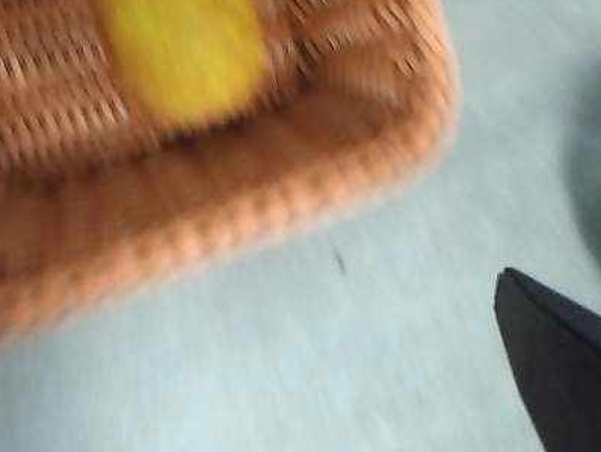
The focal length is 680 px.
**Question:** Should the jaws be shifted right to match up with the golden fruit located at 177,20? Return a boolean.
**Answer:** False

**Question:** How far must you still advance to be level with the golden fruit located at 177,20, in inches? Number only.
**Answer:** 4.5

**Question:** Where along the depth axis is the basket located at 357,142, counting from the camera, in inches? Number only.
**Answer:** 9.1

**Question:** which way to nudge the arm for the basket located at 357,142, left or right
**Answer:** right

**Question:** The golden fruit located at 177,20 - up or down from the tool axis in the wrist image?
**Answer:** up

